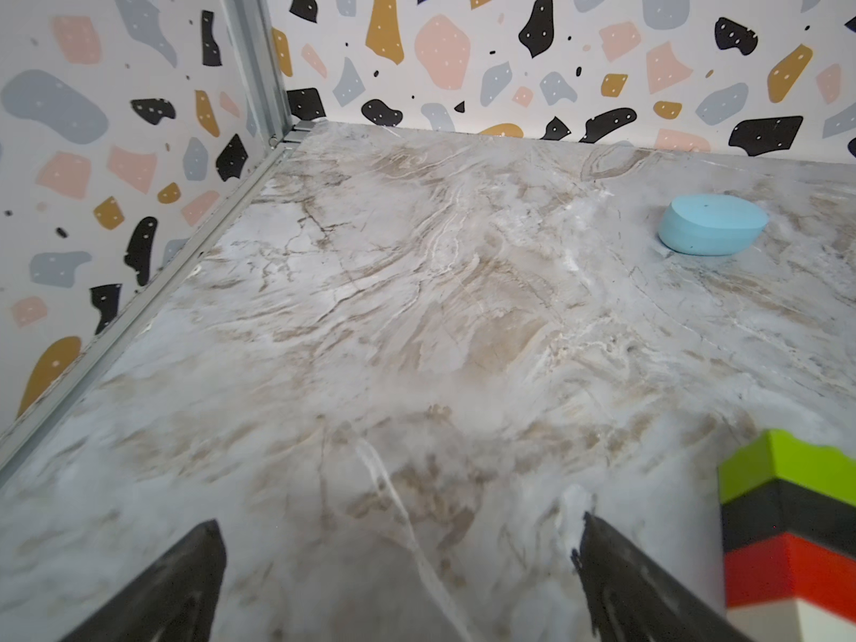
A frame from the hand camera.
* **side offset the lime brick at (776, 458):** right: 0.145 meters
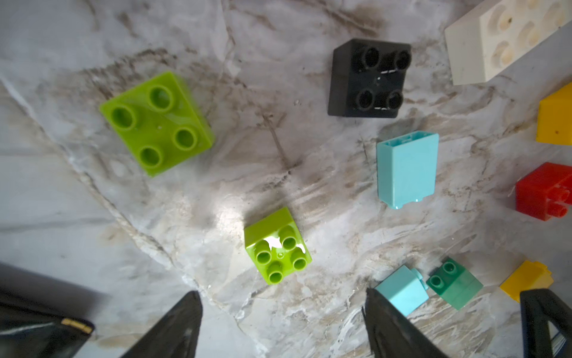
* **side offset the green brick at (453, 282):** right: 0.149 meters
